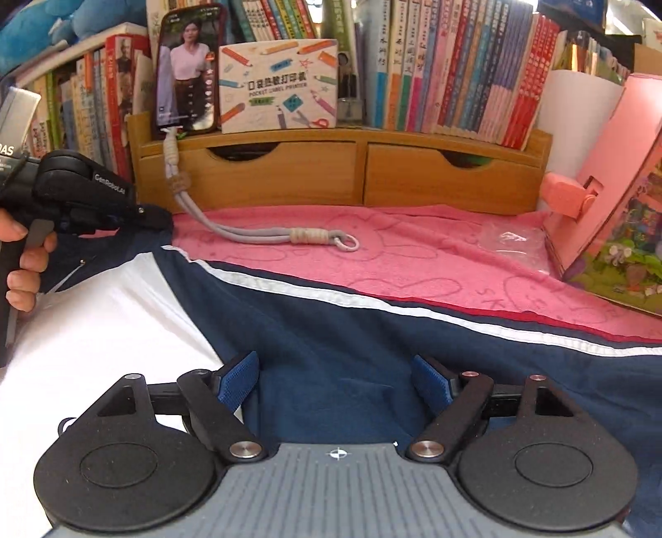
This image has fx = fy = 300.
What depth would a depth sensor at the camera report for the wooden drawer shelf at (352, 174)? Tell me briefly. I'd say 298 mm.
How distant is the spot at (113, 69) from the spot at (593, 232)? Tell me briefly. 480 mm or so.
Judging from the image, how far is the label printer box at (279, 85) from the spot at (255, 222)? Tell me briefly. Approximately 134 mm.
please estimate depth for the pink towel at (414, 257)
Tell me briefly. Roughly 253 mm from the viewpoint.
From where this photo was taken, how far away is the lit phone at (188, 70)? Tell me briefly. 244 mm or so.
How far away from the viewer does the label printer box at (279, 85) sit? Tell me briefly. I'd say 244 mm.
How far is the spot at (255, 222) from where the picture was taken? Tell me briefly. The camera is 279 mm from the spot at (255, 222).
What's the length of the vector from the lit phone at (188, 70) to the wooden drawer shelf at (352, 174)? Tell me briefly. 215 mm or so.
